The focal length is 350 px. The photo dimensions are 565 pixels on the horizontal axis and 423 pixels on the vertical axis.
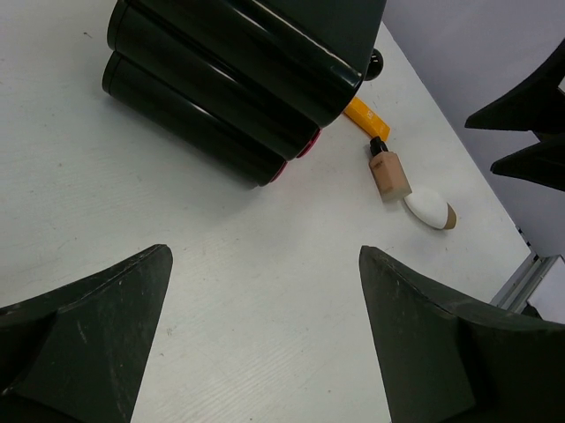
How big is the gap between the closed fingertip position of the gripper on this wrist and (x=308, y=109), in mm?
168

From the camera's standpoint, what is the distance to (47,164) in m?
0.31

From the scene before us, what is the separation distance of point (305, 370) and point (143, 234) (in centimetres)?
21.0

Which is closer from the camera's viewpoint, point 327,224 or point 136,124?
point 136,124

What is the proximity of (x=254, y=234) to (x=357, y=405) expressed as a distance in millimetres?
212

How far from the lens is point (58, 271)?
28.1 cm

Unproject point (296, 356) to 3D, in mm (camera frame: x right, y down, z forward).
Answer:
(21, 144, 352)

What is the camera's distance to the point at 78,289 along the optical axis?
9.4 centimetres

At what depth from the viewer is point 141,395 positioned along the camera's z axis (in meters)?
0.28

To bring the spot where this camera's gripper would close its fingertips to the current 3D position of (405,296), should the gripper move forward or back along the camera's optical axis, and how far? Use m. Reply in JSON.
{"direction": "back", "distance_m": 0.054}

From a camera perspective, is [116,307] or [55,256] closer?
[116,307]

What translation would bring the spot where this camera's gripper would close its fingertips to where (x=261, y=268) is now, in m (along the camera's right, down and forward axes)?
(-0.010, 0.040, 0.222)

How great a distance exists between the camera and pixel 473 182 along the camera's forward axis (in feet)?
2.13

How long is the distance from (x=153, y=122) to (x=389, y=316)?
33.9cm

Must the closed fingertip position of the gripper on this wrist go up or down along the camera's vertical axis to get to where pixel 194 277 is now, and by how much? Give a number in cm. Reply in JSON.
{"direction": "down", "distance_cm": 4.3}

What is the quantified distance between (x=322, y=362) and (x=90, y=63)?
0.40 m

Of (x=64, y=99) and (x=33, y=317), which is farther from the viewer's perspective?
(x=64, y=99)

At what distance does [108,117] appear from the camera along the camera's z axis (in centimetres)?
35.1

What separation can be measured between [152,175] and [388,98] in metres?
0.46

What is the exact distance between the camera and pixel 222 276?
348 mm

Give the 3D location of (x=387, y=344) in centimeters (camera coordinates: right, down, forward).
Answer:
(3.6, 4.2, 11.2)

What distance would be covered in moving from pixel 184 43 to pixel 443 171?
508 millimetres

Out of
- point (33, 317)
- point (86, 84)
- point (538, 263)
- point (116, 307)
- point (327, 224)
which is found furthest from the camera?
point (538, 263)

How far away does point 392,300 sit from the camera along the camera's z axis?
0.350 ft

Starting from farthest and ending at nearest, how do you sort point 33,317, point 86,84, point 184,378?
point 86,84 → point 184,378 → point 33,317

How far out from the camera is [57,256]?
11.22 inches

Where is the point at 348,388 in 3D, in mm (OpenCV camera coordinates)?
(77, 185, 366)
